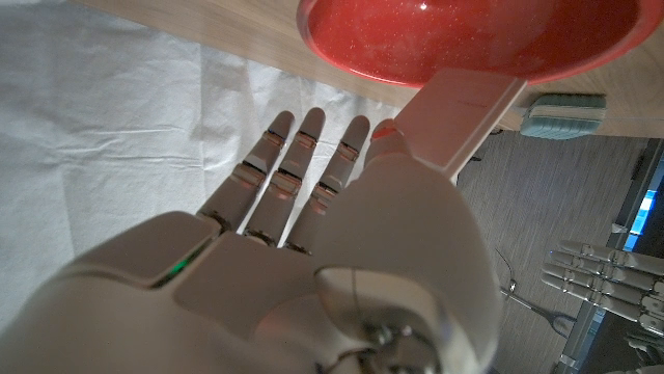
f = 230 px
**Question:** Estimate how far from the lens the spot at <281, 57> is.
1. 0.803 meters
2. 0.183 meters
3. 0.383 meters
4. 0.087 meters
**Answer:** 3

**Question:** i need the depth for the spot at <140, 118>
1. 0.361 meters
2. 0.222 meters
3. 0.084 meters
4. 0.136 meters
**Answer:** 1

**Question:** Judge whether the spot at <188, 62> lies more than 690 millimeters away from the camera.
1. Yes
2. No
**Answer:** 2

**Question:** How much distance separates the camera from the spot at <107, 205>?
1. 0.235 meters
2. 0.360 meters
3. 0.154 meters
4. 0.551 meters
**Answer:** 2

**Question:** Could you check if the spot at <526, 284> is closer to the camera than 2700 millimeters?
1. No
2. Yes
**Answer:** 2

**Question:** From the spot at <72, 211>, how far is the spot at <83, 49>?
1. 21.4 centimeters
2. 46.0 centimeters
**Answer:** 1

